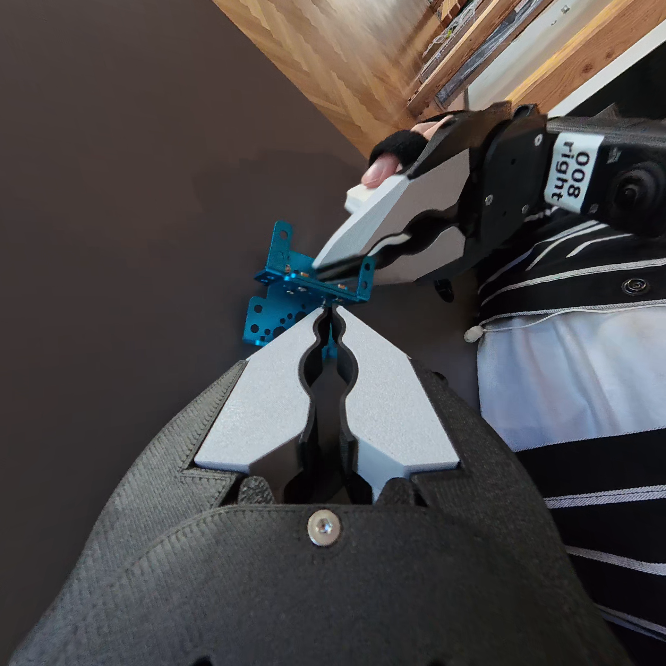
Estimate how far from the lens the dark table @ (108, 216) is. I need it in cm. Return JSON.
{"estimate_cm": 12.2}
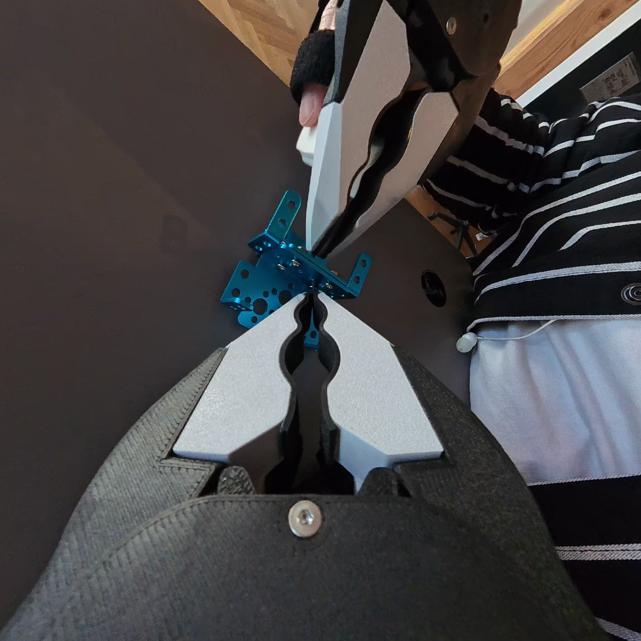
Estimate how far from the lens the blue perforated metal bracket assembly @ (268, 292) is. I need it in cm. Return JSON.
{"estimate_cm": 14.2}
